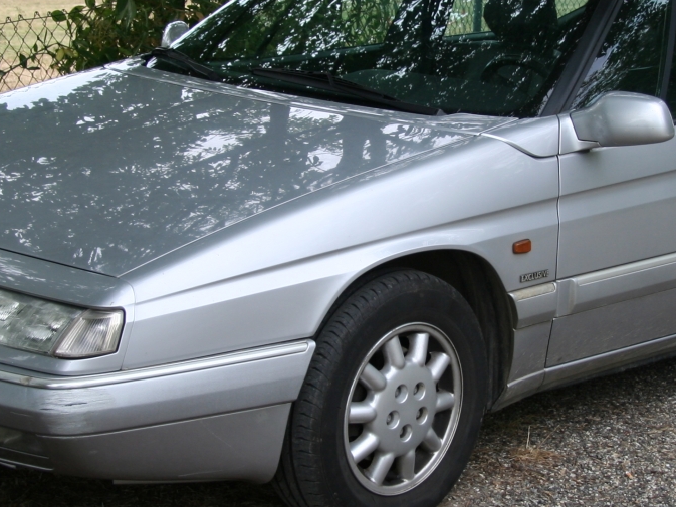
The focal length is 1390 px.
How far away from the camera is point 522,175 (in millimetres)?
3741

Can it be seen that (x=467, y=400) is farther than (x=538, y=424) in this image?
No

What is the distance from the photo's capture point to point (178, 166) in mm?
3639

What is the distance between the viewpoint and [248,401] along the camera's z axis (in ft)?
10.7

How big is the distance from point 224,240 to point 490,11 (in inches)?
58.9

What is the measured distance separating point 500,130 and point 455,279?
429 millimetres

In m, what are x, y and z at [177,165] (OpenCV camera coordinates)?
(-0.42, -0.23, 3.65)

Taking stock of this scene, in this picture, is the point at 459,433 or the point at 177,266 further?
the point at 459,433

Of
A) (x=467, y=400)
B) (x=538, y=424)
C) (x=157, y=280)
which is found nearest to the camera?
(x=157, y=280)

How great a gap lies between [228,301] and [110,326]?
0.91 feet

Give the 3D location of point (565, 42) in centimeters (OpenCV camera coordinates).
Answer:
(68, -63, 410)

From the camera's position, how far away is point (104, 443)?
3097 mm

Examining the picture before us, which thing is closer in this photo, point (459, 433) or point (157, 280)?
point (157, 280)

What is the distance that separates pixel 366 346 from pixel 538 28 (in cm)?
128

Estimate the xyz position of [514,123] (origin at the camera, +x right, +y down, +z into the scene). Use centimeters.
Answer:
(49, -36, 382)

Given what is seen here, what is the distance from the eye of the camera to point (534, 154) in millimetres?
3778

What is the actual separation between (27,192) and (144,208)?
14.3 inches

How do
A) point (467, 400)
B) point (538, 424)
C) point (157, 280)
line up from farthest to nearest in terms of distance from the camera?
point (538, 424) → point (467, 400) → point (157, 280)

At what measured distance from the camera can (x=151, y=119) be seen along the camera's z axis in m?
4.03

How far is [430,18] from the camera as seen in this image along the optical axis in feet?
14.2

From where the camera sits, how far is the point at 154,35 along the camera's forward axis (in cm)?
728

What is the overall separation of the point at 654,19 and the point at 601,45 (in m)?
0.26

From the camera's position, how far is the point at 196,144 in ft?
12.4
